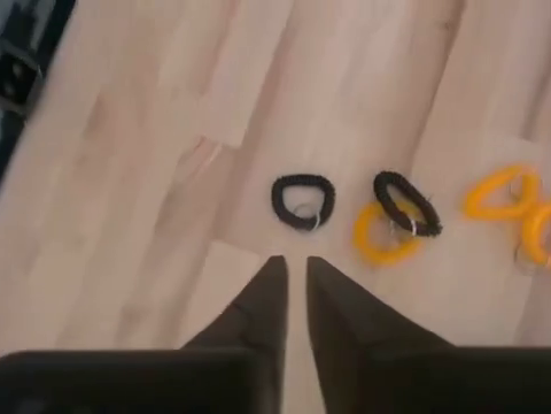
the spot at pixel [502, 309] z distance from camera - 0.29 m
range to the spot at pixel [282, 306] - 0.08 m
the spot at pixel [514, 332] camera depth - 0.29 m
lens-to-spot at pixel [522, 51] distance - 0.31 m
